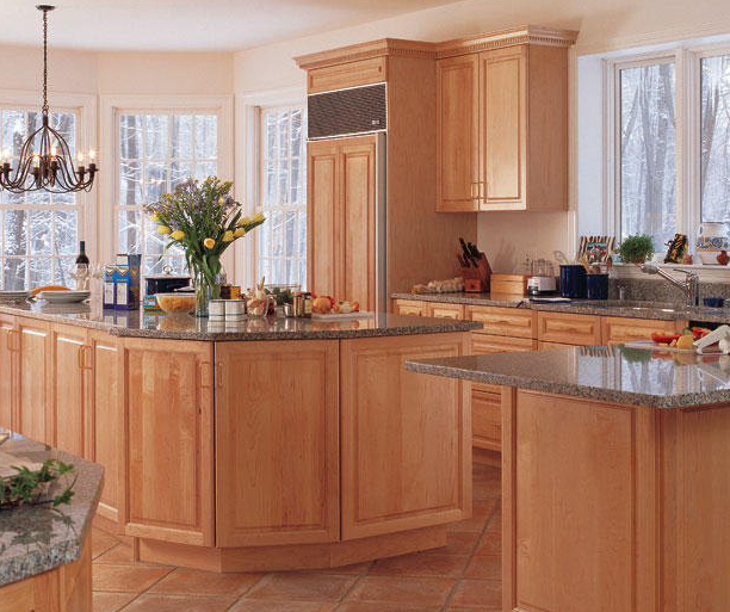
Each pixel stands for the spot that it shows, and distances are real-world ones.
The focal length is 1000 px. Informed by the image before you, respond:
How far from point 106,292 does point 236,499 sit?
1.59 m

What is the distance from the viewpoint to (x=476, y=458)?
596 centimetres

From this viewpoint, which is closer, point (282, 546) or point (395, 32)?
point (282, 546)

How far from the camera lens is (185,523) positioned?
12.8ft

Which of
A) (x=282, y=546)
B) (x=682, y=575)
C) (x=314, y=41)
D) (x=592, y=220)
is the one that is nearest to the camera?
(x=682, y=575)

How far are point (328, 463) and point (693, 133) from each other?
314cm

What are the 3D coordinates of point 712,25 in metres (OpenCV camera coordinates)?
(1.86, -1.50, 5.36)

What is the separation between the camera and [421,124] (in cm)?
653

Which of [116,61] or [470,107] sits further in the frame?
[116,61]

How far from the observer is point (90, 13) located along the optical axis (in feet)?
23.6

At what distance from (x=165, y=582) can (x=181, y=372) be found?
2.63ft

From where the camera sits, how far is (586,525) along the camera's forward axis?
2.74m

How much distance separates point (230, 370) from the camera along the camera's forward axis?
12.5ft

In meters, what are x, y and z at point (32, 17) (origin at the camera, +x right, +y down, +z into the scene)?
(-2.40, -2.09, 7.28)

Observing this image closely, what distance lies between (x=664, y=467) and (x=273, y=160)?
640 centimetres

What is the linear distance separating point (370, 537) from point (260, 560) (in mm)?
445

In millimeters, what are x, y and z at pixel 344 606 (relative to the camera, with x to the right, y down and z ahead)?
(-74, 1065, 3561)

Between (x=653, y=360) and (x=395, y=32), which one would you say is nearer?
(x=653, y=360)

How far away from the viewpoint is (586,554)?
2.74 metres

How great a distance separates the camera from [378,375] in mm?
3945

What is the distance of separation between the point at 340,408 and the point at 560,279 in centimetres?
264

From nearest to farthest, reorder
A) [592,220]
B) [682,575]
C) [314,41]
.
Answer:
[682,575] < [592,220] < [314,41]

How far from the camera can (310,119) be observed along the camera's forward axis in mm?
6960
